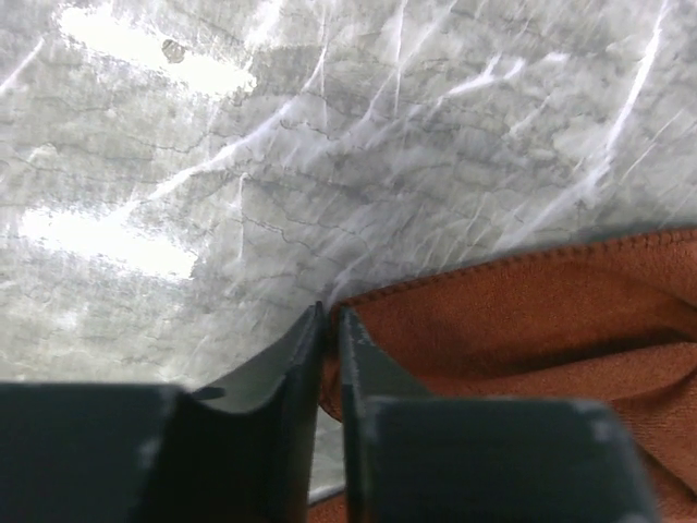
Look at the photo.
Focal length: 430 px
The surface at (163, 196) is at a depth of 13.2 cm.
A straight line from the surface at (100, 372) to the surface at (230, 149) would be 8.9 cm long.
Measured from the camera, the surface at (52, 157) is 12.4 cm away.
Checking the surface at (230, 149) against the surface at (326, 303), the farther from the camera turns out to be the surface at (326, 303).
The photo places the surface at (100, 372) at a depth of 14.7 cm.
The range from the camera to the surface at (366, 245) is 14.8 cm.
